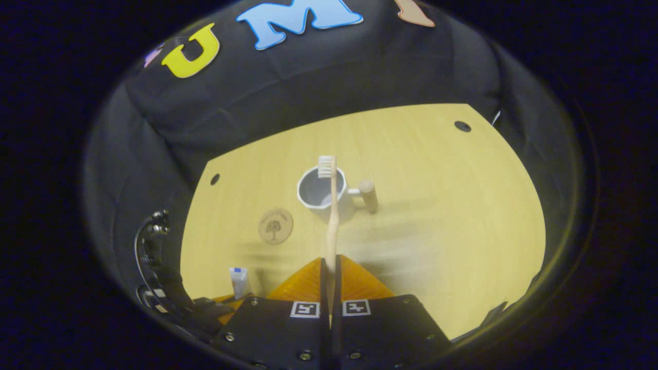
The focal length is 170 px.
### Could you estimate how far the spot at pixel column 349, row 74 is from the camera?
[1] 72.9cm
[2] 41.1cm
[2]

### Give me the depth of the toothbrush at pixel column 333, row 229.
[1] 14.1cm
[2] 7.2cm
[1]

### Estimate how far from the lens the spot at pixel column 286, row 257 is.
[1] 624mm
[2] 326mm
[2]

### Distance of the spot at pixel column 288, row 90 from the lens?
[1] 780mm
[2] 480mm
[2]

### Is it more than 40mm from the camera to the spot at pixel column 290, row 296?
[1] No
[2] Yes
[2]

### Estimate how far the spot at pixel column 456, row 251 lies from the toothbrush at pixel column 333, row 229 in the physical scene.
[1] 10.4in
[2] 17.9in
[1]

